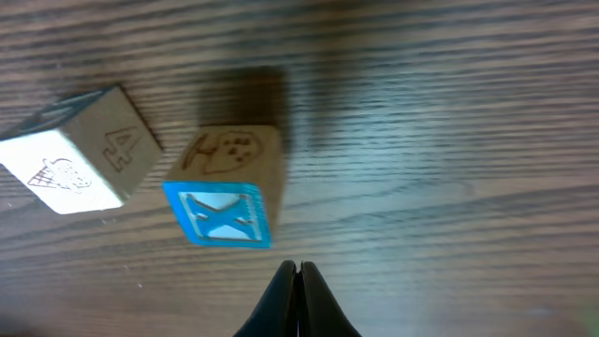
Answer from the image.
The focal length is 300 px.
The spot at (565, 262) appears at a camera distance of 5.2 inches.
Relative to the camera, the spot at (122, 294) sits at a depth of 8.3 inches.
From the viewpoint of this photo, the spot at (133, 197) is 5.5 inches away.
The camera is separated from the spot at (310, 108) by 3.9 inches.
